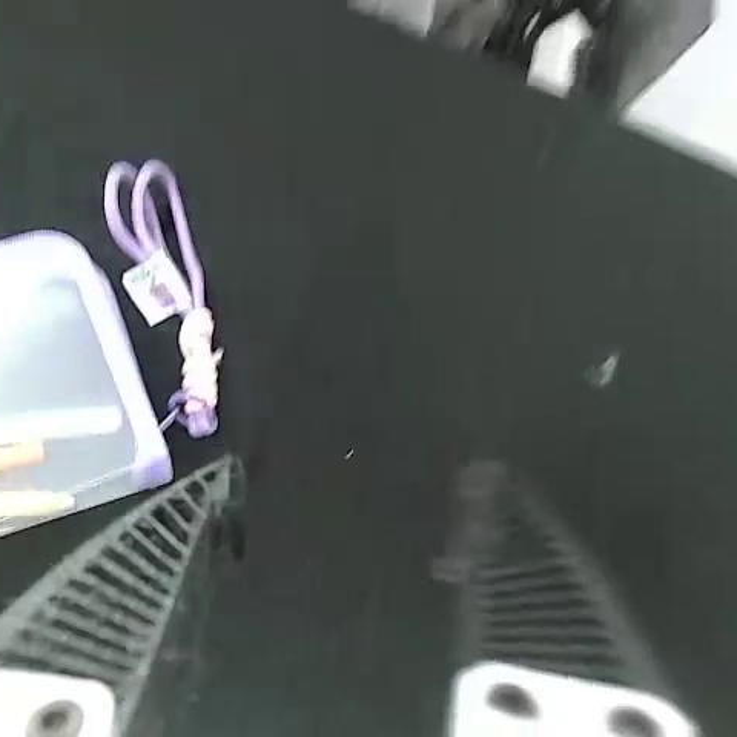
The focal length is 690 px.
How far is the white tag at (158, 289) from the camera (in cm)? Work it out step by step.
Physical size ~ 3.1 cm
Edge pixels: (141, 263), (174, 313)
Size in the image = sqrt((174 - 141)**2 + (313 - 263)**2) = 60 px
Depth = focal length * physical size / size in the image = 690 * 3.1 / 60 = 35.6 cm
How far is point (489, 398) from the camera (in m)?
0.37
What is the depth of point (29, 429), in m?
0.32
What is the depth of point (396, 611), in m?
0.32
